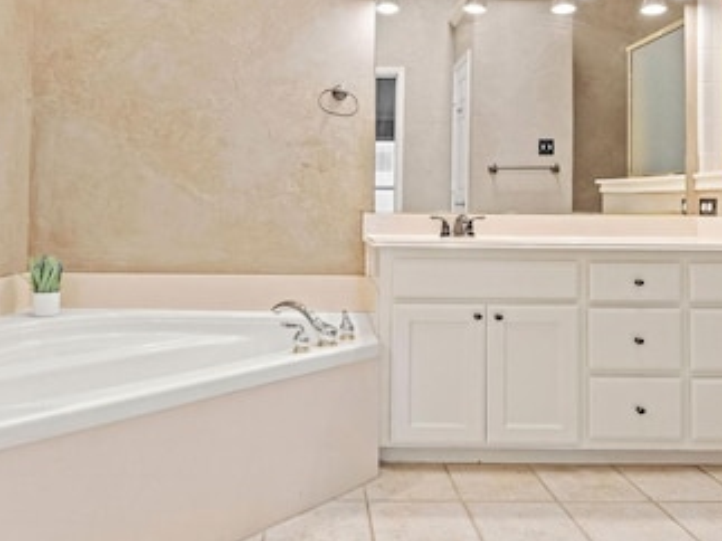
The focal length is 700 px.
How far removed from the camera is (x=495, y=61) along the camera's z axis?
2862mm

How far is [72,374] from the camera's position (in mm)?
2313

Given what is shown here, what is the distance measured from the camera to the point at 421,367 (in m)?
2.49

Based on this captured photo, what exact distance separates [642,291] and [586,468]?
2.18 ft

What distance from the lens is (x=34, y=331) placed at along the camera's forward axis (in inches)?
94.8

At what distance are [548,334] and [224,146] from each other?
4.85ft

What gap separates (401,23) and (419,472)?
1.77m

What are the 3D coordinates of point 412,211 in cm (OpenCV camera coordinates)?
(21, -26, 293)

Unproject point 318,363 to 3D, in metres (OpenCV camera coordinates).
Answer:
(-0.13, 0.28, 2.15)

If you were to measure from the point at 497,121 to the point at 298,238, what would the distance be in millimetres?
967

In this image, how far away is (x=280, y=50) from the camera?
284 centimetres

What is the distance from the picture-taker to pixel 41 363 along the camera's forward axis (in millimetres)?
2331

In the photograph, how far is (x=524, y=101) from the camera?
289cm

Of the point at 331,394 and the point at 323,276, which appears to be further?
the point at 323,276

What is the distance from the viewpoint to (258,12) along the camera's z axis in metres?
2.82

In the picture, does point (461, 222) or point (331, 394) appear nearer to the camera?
point (331, 394)

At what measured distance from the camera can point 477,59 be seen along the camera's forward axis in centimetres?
285

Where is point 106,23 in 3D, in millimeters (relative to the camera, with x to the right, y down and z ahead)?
(-1059, -1027, 2771)

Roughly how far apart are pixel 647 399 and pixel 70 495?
6.25 feet

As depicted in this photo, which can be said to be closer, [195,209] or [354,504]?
[354,504]

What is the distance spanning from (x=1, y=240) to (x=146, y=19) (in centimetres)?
106
